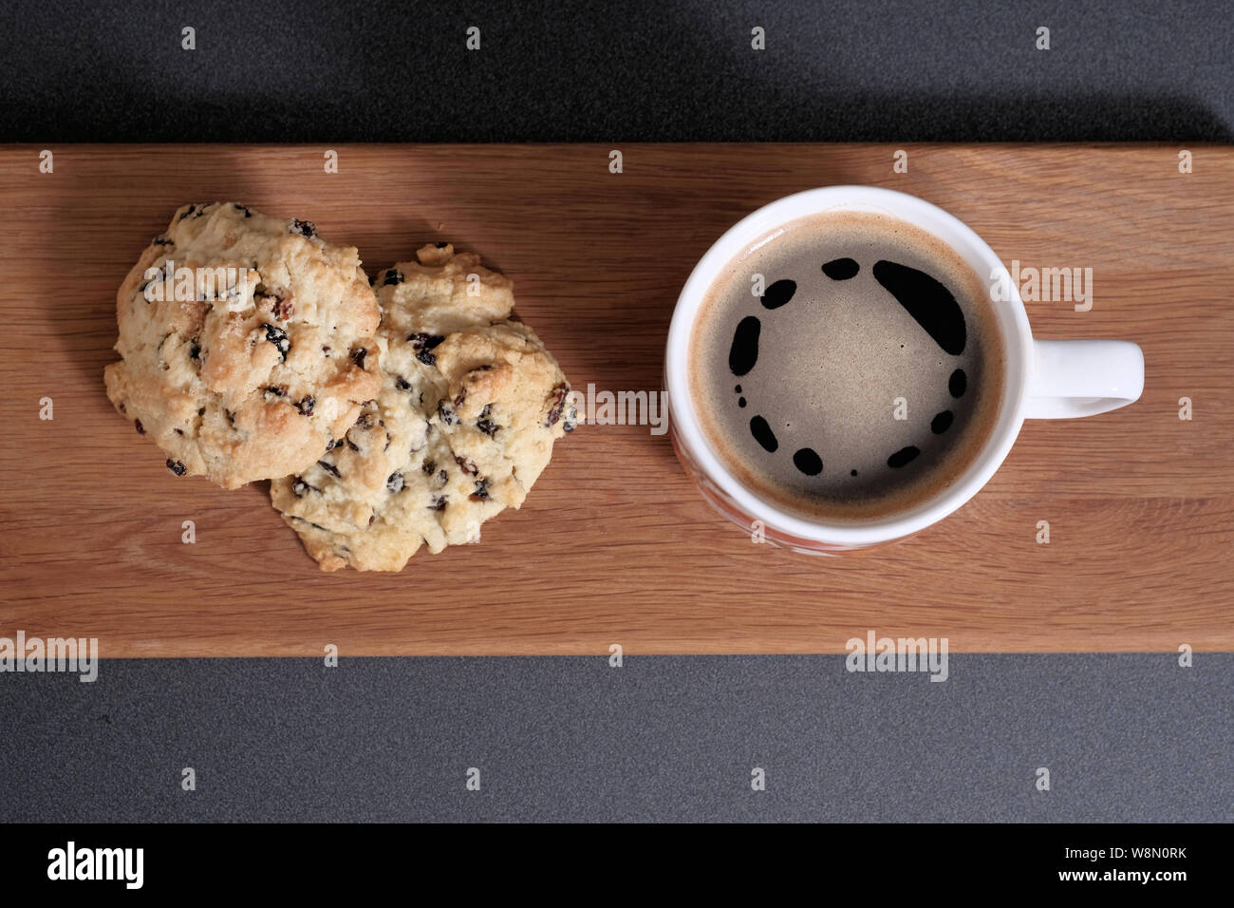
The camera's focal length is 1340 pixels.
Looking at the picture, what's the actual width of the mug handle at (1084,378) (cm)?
1.8 centimeters
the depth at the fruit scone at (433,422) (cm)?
34.8 centimeters
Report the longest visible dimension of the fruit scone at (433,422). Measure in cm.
8.8 centimeters
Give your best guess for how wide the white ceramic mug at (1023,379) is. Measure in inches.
3.2 inches
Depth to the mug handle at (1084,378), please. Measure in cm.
31.2 centimeters
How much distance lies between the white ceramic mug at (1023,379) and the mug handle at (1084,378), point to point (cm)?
1.6 centimeters
